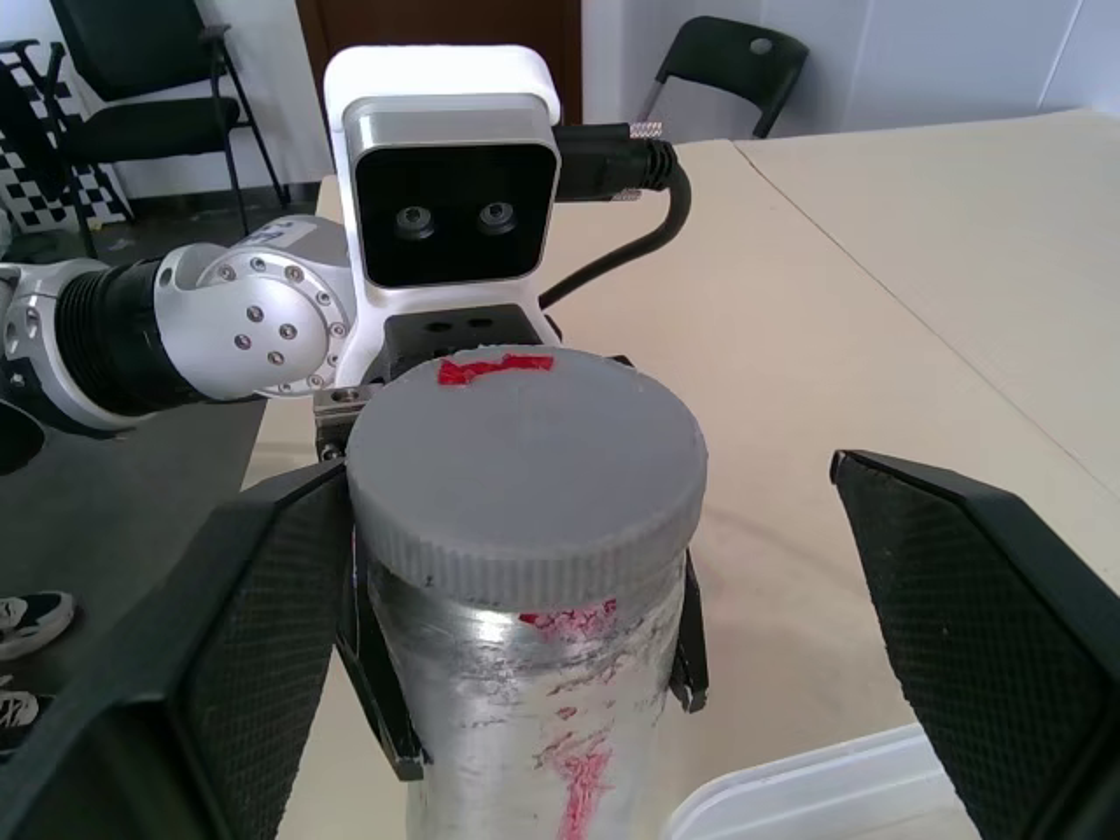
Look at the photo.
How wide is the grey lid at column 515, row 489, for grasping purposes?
45 mm.

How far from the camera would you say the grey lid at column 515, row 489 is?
85 mm.

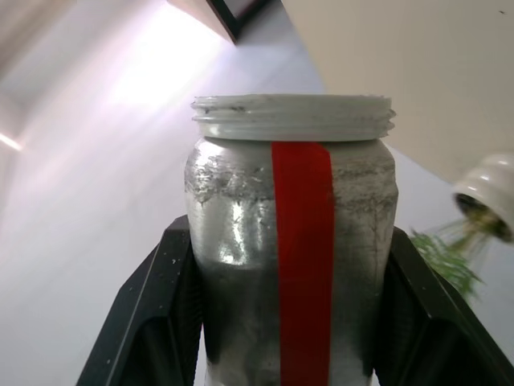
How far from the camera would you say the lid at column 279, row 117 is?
57 mm.

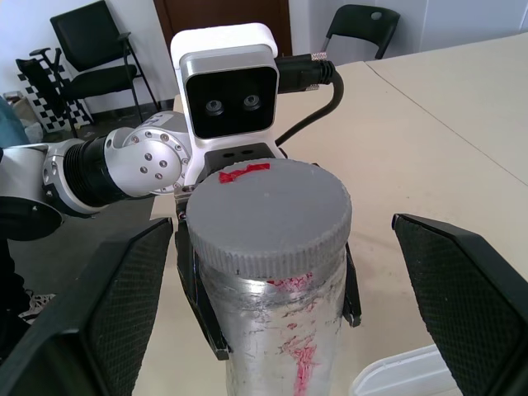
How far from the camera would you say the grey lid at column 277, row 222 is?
80 mm.

